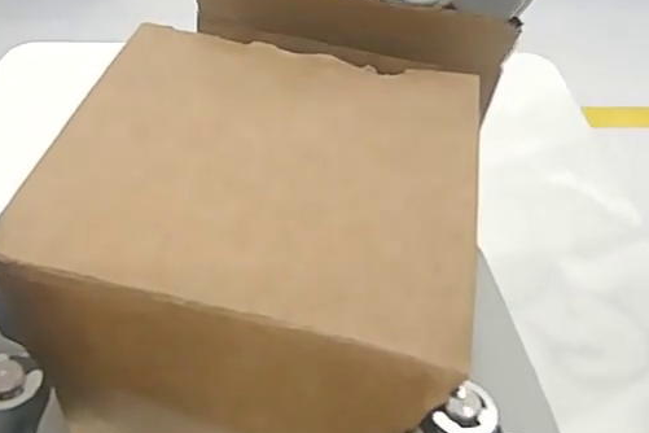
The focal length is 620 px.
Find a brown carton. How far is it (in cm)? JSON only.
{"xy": [239, 257], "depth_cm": 9.4}
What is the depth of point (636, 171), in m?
1.43
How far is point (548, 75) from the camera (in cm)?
61.5
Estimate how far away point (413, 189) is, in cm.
10.5
